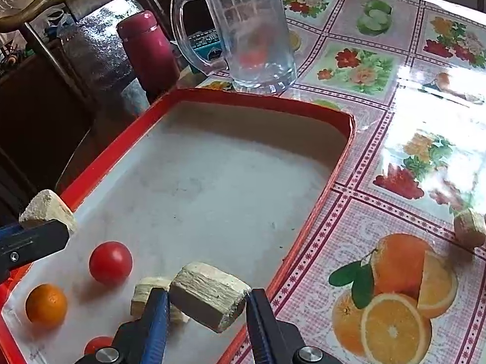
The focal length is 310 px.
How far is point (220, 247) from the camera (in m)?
0.213
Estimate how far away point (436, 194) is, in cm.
18.1
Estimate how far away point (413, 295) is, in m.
0.150
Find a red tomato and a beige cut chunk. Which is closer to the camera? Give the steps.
Red tomato: at (111, 258), depth ≈ 20.4 cm
Beige cut chunk: at (204, 292), depth ≈ 11.4 cm
Depths: 11.4 < 20.4
Closer to the camera: beige cut chunk
